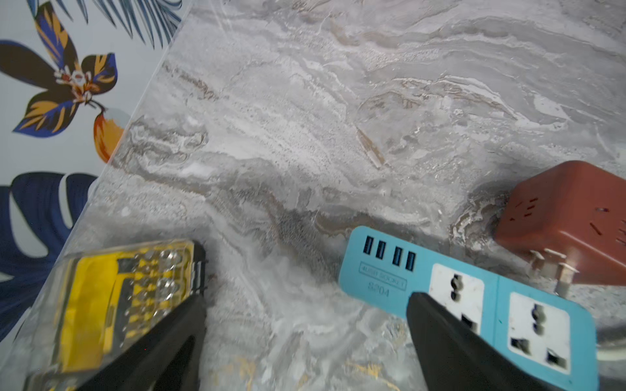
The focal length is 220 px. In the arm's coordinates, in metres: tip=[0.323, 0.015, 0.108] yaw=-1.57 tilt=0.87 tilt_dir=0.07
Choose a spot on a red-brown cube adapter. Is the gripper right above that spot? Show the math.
Red-brown cube adapter: at (564, 216)
Where the gripper would land: (317, 295)
Error right in the image ≈ 0.157 m
Error up in the image ≈ 0.044 m
Image right, in the arm's axes = (cos(yaw), sin(yaw)) = (cos(-1.57), sin(-1.57)) = (0.001, -1.000)
Image up, in the arm's axes = (-sin(yaw), cos(yaw)) = (1.000, 0.001)
Move = error right × image right + error up × image up = 0.157 × (0.001, -1.000) + 0.044 × (1.000, 0.001) = (0.044, -0.157) m
Goal = tip + move = (0.323, 0.015) + (0.044, -0.157) = (0.367, -0.142) m
Length of the move = √(0.044² + (-0.157)²) = 0.163 m
Lined up (within 0.02 m)? 0.163 ≥ 0.02, so no
